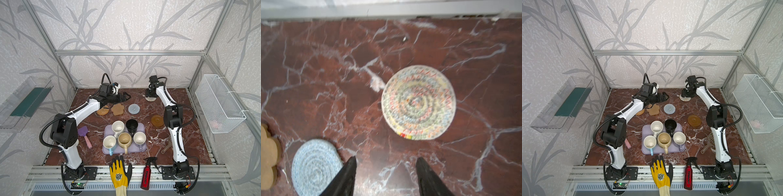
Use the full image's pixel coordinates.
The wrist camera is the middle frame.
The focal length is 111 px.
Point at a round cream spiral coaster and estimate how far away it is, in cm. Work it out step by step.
Pixel: (418, 102)
Edge pixels: (381, 102), (456, 102)
Size in pixels = 456 - 381 = 75 px
Physical size ≈ 10.8 cm
Depth = focal length · physical size / size in pixels = 111 · 10.8 / 75 = 16.0 cm
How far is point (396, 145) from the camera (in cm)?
17.6
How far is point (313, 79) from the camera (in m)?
0.21
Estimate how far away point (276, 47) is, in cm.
22.6
